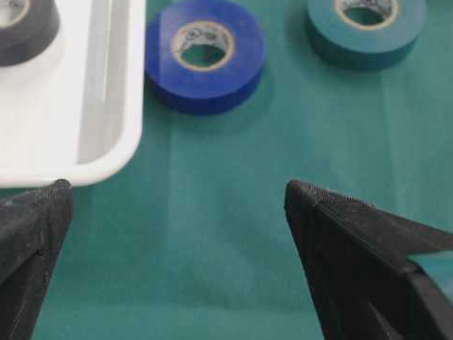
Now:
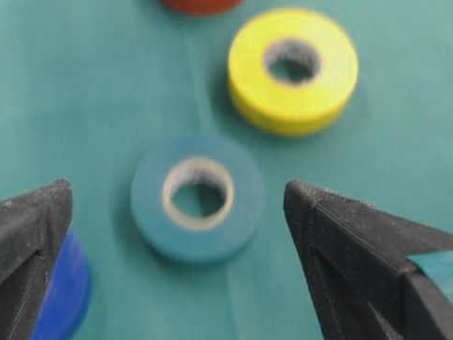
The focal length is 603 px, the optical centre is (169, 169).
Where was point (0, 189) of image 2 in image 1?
out of view
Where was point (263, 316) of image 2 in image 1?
[410, 112]
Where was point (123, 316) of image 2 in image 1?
[288, 96]
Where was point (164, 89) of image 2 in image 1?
out of view
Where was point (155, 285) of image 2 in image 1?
[317, 78]
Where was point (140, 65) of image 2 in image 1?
out of view
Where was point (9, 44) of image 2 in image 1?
out of view
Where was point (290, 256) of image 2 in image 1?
[439, 72]
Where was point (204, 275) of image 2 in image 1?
[361, 76]
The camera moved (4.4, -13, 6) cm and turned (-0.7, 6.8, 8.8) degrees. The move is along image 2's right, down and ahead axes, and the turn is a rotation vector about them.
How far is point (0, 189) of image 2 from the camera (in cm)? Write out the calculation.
Same point in image 1: out of view, so can't triangulate
Depth ~ 33.8 cm
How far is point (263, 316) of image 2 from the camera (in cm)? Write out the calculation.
Same point in image 1: (410, 112)
Lens distortion: small
With the camera's turn undone = (410, 112) rotated by (0.7, -6.8, -8.8) degrees = (319, 77)
Shift in y = 77 - 316 = -239 px
Pixels from centre = 77 - 169 = -92 px
Depth = (focal length * move down - pixels from centre * move ahead) / shift = (603 * (-13) - (-92) * 6) / (-239) = (-7839 - (-552)) / (-239) = -7287 / (-239) = 30.5 cm
